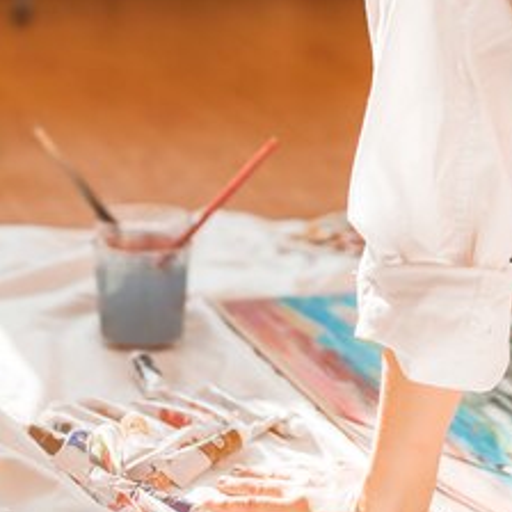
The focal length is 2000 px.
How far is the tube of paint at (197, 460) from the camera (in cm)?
158.0
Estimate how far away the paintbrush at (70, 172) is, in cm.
185.4
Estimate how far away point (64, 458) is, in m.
1.57
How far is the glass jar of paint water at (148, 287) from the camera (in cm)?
181.6
